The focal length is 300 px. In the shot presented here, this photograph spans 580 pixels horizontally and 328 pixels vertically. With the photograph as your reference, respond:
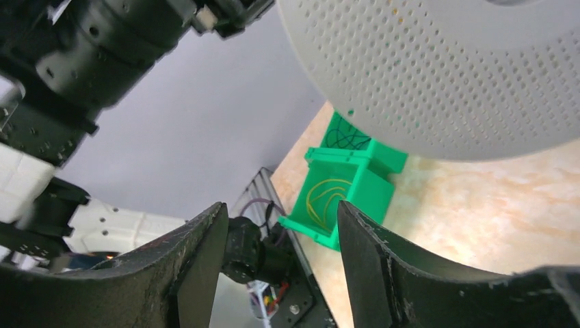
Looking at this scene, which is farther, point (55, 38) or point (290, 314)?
point (290, 314)

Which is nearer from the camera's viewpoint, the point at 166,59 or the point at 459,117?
the point at 459,117

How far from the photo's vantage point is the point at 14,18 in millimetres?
162

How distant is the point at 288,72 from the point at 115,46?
52.8 centimetres

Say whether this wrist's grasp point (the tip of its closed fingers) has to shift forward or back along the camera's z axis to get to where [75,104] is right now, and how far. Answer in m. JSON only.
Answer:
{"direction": "forward", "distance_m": 0.050}

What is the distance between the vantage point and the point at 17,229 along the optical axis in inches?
13.90

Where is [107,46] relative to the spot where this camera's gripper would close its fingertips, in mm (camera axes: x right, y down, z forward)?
(-105, -92, 25)

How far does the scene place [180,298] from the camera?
83 mm

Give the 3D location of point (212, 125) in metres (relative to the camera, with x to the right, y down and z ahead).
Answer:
(-0.179, -0.094, 0.681)

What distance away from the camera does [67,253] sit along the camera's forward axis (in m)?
0.382

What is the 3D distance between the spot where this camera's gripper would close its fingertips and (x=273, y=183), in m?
0.552

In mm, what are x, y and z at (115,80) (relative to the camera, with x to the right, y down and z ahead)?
(-116, -57, 194)

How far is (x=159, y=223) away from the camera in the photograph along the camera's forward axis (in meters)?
0.423

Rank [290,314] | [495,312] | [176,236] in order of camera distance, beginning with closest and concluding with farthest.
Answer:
[495,312] → [176,236] → [290,314]

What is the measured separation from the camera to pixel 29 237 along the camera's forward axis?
0.360 m

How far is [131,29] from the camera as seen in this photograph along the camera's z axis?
6.68 inches

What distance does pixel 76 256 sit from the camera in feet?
1.295

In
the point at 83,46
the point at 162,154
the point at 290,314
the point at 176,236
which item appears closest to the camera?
the point at 176,236

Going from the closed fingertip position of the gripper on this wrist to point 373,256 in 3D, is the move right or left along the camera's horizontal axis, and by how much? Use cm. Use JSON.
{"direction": "right", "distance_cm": 2.9}

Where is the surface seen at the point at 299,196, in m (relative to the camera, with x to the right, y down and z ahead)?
(0.017, 0.052, 0.513)

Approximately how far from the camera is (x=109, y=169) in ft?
2.154

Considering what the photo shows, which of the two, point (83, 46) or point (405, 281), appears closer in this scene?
point (405, 281)

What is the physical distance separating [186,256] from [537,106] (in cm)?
16.5

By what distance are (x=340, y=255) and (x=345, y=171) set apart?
12.9 cm

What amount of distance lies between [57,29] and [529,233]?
1.336 ft

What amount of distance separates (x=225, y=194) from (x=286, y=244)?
0.298 metres

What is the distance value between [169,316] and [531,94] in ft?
0.557
